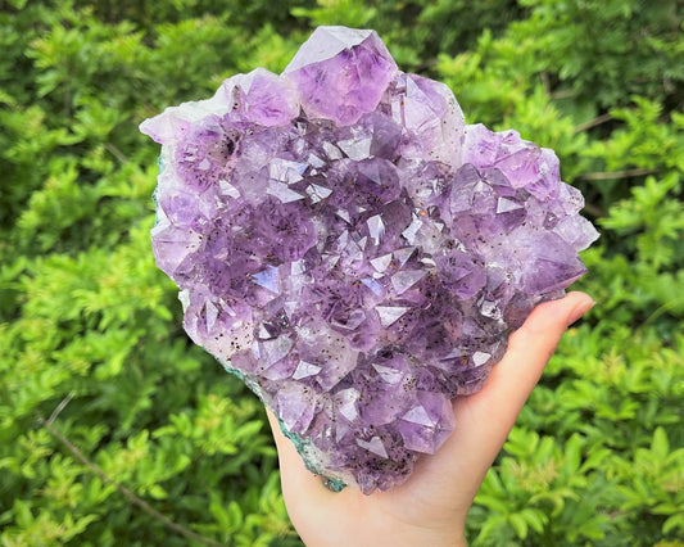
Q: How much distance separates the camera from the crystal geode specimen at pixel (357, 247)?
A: 14.2 in.
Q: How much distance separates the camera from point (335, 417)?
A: 14.8 in.
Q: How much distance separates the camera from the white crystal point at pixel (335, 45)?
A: 14.2 in.
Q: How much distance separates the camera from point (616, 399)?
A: 19.9 in.
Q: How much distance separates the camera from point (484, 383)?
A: 15.1 in.
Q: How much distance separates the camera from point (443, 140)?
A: 14.8 in.
